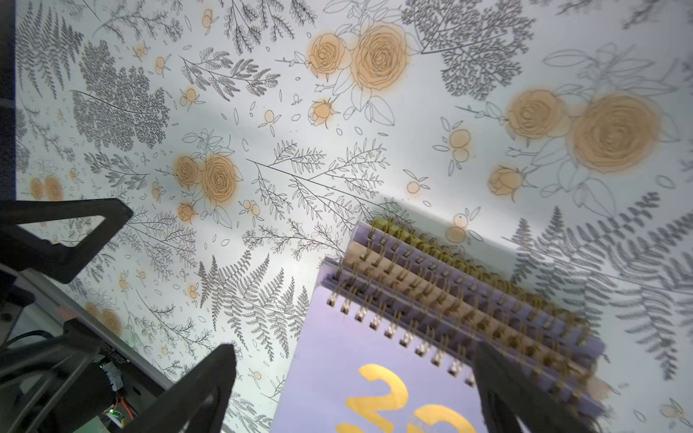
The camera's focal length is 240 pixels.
I need to know whether the lilac cover located at 340,345 is less than 99 mm from the hand's fingertips.

Yes.

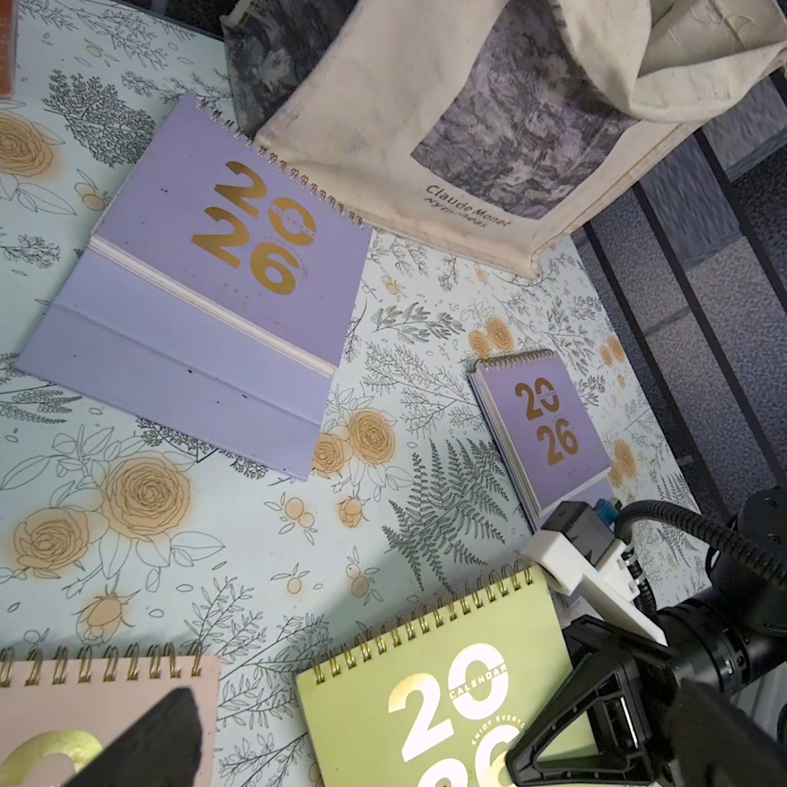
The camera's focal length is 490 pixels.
I need to know whether the yellow-green calendar located at 419,704 is less than 100 mm from the hand's fingertips.

No.

